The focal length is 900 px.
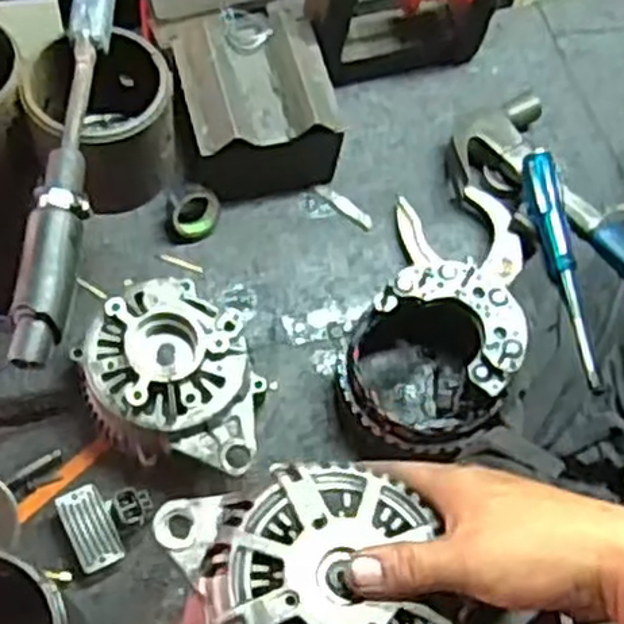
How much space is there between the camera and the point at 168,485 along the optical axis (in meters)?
0.672

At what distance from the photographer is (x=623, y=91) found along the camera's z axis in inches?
35.23

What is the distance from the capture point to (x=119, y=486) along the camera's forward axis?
2.182 ft

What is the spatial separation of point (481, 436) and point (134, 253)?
0.318 m

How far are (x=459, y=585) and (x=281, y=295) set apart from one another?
364 millimetres

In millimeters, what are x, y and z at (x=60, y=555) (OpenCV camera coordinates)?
(-186, 180, 654)

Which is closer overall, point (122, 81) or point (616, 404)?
point (122, 81)

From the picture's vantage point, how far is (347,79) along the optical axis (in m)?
0.843

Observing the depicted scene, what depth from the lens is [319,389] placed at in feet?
2.355

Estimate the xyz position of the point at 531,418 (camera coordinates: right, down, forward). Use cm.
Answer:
(15.7, 7.6, 65.2)

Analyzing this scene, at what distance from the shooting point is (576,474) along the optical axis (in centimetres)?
67.7

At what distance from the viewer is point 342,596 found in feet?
1.466

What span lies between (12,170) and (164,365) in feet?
0.537

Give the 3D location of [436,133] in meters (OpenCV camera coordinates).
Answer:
(0.113, -0.162, 0.838)

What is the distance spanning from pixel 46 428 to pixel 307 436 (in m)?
0.203

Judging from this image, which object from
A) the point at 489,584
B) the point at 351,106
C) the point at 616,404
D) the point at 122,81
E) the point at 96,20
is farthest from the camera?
the point at 351,106

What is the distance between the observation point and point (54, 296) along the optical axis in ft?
1.534

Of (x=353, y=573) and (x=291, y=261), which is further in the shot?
(x=291, y=261)

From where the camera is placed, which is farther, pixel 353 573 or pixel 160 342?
pixel 160 342

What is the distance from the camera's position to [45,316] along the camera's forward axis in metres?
0.463

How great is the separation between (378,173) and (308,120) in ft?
0.382

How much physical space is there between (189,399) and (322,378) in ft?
0.437

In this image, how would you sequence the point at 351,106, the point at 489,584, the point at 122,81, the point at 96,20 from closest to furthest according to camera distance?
the point at 489,584 → the point at 96,20 → the point at 122,81 → the point at 351,106
